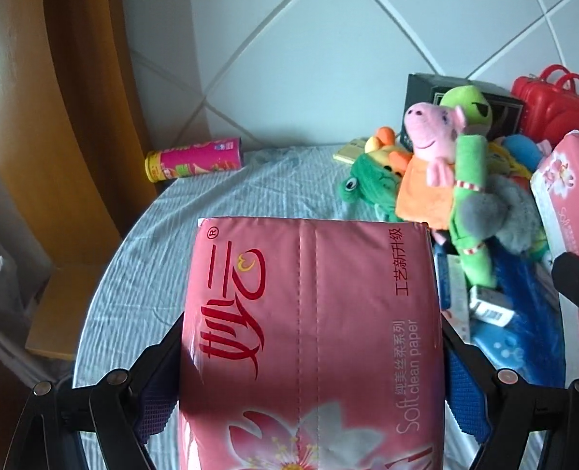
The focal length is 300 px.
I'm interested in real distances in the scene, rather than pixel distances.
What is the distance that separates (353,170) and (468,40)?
47.5cm

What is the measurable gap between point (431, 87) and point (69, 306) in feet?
3.169

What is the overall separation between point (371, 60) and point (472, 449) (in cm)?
69.2

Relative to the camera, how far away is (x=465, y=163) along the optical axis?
0.309 meters

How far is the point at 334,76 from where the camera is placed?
56.8cm

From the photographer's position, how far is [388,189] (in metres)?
0.415

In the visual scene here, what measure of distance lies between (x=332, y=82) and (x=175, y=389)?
2.086ft

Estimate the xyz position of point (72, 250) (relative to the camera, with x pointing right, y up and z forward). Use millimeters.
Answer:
(-575, -43, 636)

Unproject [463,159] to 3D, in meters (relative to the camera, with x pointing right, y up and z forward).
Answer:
(0.209, 0.092, 0.309)

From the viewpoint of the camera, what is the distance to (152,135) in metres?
0.621

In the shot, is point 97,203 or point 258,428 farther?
point 97,203

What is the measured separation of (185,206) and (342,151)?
1.121 feet

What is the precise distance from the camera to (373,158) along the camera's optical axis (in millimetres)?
439

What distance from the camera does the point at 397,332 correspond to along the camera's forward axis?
3.16 inches

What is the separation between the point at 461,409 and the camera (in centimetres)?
6.7

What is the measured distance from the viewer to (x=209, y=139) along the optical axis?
650 mm

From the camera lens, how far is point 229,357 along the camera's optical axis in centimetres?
8.1

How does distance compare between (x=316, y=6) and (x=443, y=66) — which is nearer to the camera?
(x=316, y=6)

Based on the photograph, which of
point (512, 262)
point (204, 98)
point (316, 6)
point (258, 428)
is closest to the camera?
point (258, 428)

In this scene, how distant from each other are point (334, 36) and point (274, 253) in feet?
1.933

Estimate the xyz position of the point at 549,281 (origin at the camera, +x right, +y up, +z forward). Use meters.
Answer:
(0.368, -0.069, 0.301)

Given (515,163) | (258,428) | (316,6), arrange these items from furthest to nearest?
(316,6) → (515,163) → (258,428)

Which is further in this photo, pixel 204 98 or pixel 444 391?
pixel 204 98
